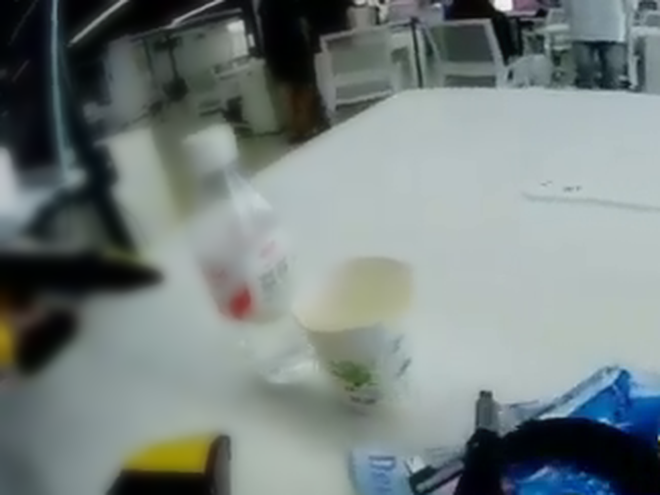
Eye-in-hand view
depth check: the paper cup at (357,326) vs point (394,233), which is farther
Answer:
Point (394,233)
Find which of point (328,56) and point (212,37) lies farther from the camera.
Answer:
Point (212,37)
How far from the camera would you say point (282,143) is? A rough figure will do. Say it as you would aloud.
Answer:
One hundred fifty-six inches
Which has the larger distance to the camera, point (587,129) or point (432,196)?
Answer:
Point (587,129)
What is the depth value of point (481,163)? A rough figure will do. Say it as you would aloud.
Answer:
Twenty-two inches
